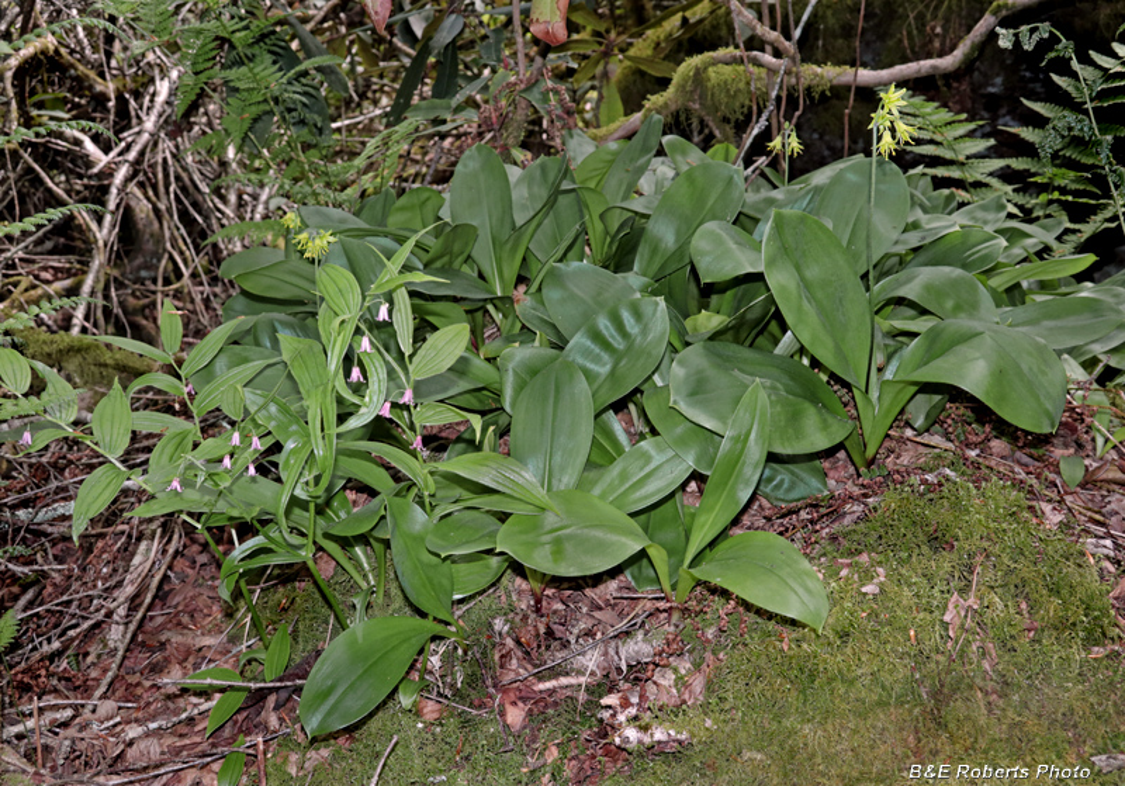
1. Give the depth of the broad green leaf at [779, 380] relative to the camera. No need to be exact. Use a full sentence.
In this image, the depth of the broad green leaf at [779, 380] is roughly 39 inches.
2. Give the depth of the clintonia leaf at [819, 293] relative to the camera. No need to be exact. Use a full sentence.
In this image, the depth of the clintonia leaf at [819, 293] is roughly 38 inches.
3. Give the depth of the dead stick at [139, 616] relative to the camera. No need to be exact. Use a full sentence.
In this image, the depth of the dead stick at [139, 616] is roughly 47 inches.
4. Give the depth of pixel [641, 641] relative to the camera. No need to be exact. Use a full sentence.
In this image, the depth of pixel [641, 641] is roughly 38 inches.
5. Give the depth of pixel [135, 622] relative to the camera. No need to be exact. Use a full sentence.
In this image, the depth of pixel [135, 622] is roughly 47 inches.
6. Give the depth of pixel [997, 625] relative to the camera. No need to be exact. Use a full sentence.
In this image, the depth of pixel [997, 625] is roughly 36 inches.
